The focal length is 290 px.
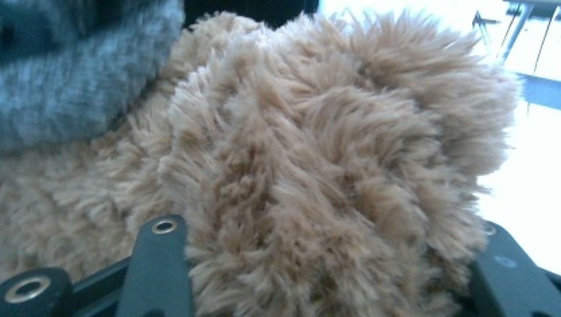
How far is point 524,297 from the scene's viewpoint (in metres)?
0.056

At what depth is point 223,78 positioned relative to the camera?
7.9cm

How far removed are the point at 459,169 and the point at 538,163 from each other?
32.1 cm

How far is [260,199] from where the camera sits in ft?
0.226

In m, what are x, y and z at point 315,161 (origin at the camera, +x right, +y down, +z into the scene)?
(0.008, 0.001, 0.068)

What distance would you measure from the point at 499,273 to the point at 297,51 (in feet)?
0.227

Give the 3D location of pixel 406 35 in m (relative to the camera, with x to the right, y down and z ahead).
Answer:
(0.032, -0.031, 0.074)

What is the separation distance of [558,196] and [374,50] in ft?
0.956

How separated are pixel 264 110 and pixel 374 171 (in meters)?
0.030

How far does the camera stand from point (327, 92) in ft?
0.239

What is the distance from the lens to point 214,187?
2.81 inches

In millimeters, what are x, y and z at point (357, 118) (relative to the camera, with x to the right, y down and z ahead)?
(18, -9, 70)

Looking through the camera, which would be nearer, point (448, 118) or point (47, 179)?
point (448, 118)

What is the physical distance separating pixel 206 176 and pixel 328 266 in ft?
0.118

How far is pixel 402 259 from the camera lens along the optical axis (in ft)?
0.208

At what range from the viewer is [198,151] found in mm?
76

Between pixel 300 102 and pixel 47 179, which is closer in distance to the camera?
pixel 300 102

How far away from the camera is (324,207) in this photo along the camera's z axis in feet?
0.215

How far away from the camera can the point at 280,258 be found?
6.4cm

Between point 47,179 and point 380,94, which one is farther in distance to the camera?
point 47,179

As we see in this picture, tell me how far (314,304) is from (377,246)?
18 mm
